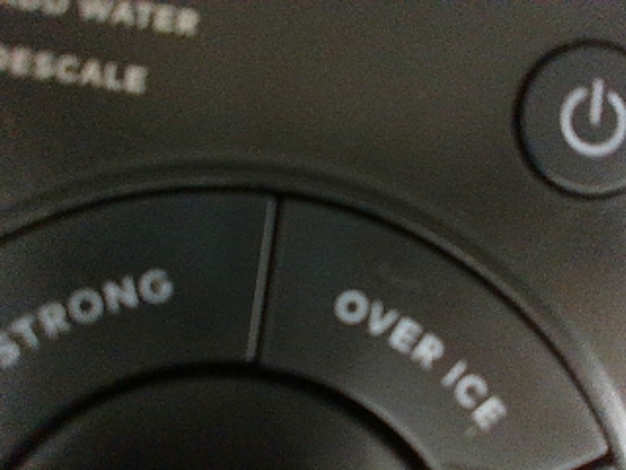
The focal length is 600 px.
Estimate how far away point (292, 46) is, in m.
0.04
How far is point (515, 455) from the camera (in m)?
0.05
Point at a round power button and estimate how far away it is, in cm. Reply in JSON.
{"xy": [580, 122], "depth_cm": 4.7}
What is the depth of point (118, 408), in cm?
4.4
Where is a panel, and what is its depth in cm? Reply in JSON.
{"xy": [294, 118], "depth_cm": 4.5}
